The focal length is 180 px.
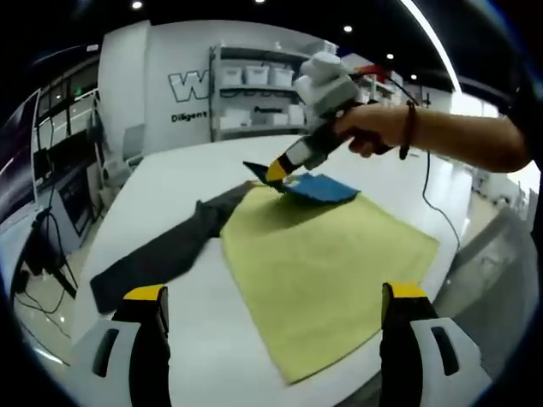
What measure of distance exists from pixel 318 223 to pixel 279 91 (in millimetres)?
2929

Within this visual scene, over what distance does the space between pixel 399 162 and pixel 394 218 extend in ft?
2.25

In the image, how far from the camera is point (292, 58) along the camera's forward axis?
207.4 cm

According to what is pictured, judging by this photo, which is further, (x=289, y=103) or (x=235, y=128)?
(x=289, y=103)

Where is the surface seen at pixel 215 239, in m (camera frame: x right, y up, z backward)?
(-0.094, -0.061, -0.290)

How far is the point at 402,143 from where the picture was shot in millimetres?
160

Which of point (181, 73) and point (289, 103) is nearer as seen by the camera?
point (181, 73)

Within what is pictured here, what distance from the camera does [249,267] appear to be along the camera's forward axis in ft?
0.79

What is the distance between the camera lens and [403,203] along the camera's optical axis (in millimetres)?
401

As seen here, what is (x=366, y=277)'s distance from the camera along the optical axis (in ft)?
0.70

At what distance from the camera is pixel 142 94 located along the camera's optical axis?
1554 mm

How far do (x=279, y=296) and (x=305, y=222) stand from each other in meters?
0.16

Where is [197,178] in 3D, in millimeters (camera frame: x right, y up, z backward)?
(-229, 78, -526)

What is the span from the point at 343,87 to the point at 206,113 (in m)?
2.65

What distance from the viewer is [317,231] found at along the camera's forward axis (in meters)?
0.31

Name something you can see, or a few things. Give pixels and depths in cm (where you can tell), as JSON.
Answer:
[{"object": "white table", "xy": [169, 183], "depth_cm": 49.9}, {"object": "cable", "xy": [426, 195]}, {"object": "blue sleeve", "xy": [325, 189], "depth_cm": 44.6}, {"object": "yellow garment", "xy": [327, 256], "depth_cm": 25.6}]

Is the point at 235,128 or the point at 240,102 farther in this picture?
the point at 240,102

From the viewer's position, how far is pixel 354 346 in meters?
0.13
